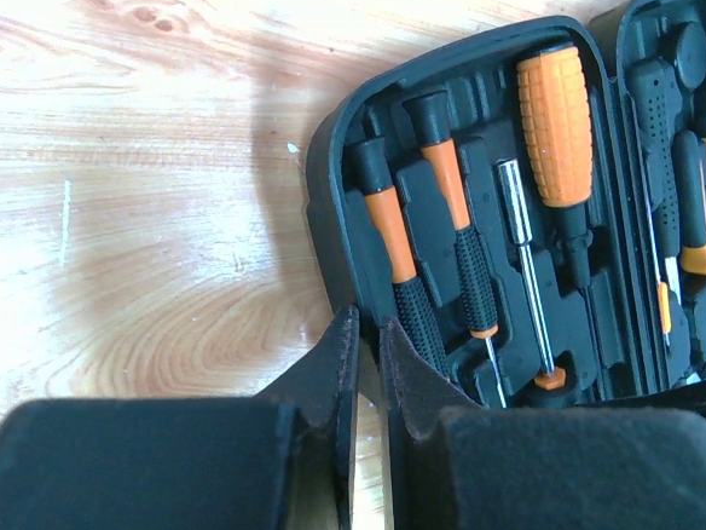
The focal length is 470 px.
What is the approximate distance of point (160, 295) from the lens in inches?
5.51

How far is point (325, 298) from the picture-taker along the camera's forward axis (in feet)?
0.554

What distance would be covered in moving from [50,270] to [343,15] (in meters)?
0.121

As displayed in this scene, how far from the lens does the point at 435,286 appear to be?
6.44 inches

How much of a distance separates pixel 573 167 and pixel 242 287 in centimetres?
13.4

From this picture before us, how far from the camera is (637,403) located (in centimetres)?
18.3

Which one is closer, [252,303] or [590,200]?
[252,303]

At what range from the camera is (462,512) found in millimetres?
29

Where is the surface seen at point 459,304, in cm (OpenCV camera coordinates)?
(4.0, 1.5, 17.5)

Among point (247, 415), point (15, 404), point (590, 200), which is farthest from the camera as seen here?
point (590, 200)

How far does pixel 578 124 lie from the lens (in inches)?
6.92

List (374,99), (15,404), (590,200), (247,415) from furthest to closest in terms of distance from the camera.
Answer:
(590,200) > (374,99) > (15,404) > (247,415)

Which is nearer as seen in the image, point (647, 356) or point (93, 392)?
point (93, 392)

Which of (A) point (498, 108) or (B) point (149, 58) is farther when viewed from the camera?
(A) point (498, 108)

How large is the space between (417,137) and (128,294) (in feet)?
0.336

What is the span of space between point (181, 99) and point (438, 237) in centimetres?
9.1

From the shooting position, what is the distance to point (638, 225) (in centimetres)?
21.3

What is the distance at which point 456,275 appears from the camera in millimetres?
169

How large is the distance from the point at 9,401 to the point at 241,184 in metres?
0.084

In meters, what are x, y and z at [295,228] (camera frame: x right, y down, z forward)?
(-0.019, -0.012, 0.160)

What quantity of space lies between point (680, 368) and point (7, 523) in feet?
0.977

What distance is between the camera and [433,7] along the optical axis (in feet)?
0.593

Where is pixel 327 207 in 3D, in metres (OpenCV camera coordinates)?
(-0.008, -0.017, 0.140)
